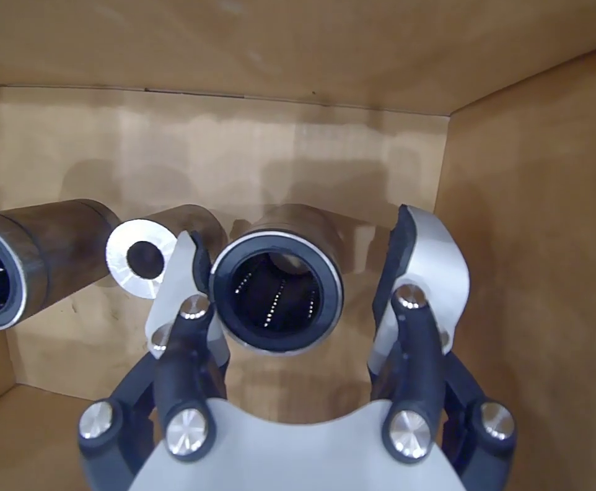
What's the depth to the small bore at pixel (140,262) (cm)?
13.9 centimeters
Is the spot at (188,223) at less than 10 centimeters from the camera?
no
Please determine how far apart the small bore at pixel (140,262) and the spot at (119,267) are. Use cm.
0.9 centimeters
